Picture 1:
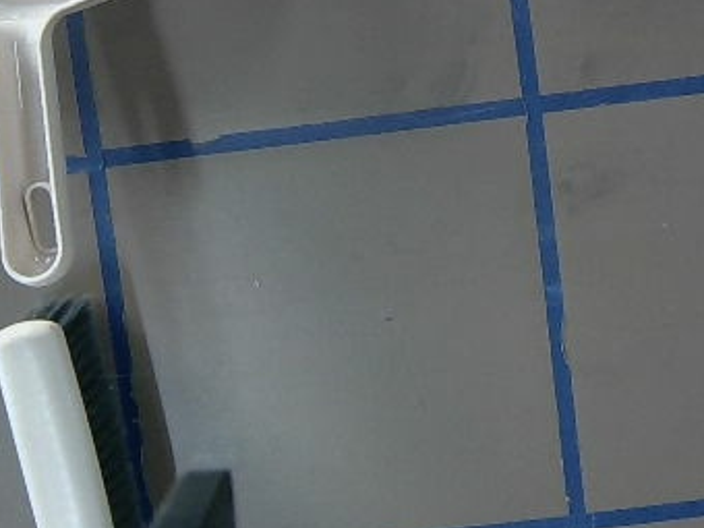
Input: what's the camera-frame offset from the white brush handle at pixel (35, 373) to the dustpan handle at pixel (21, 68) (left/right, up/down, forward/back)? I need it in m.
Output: 0.002 to the left, 0.153 up and 0.010 back
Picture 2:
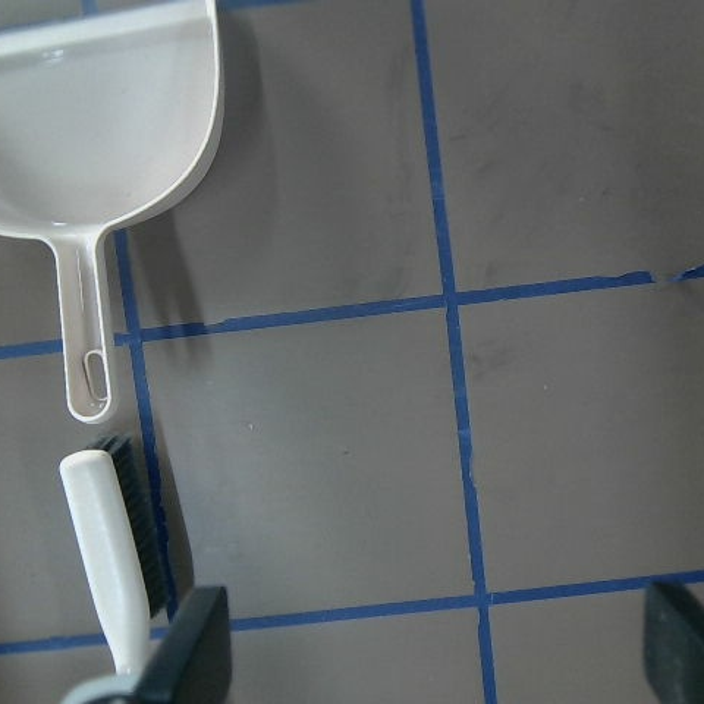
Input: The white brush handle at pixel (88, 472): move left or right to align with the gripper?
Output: right
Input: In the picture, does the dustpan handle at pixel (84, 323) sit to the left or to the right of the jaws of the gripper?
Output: left
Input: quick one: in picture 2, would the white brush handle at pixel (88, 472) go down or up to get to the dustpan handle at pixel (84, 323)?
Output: up
